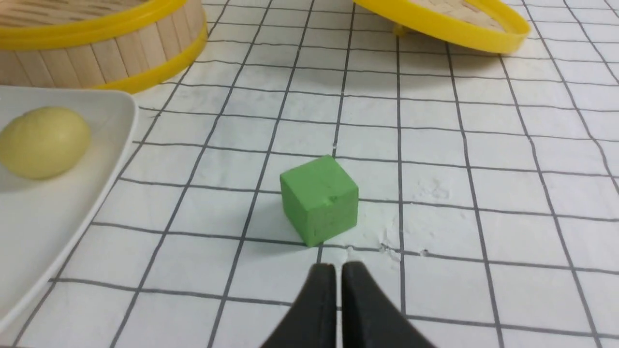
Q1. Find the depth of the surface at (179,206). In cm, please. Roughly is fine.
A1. Roughly 29cm.

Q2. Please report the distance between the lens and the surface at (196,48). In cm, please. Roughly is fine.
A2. Roughly 42cm.

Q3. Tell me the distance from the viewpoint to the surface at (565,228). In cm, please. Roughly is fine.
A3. Roughly 28cm.

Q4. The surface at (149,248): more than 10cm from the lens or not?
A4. Yes.

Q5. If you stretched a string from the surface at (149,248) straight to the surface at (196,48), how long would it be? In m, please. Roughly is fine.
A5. Roughly 0.23m.

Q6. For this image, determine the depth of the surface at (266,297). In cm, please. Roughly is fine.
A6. Roughly 24cm.

